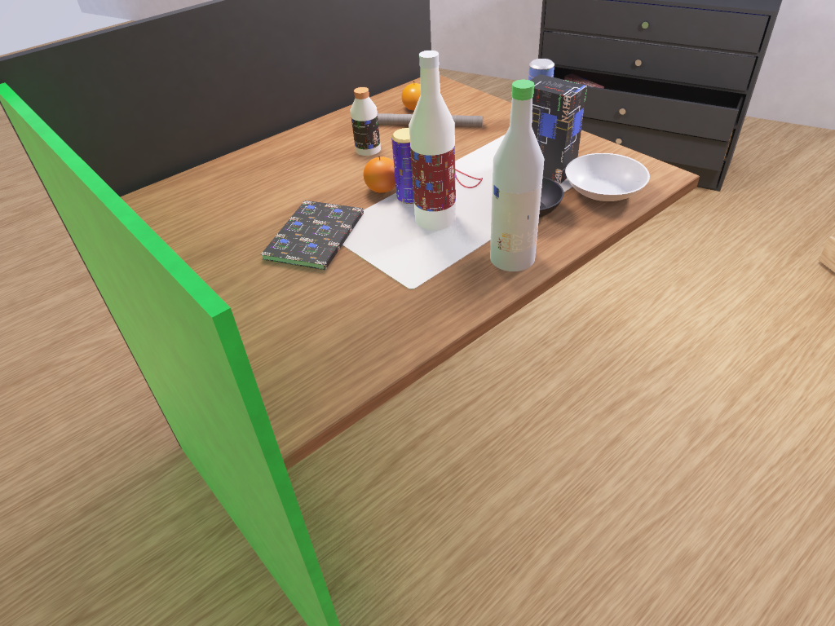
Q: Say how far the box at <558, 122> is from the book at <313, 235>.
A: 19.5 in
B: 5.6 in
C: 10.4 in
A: A
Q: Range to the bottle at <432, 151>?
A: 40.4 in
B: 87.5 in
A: A
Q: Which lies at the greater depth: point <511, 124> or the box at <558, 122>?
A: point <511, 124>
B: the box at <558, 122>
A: B
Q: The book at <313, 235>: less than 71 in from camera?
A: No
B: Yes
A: B
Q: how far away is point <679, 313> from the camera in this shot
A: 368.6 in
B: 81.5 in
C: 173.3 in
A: B
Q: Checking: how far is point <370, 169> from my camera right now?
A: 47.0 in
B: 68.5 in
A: A
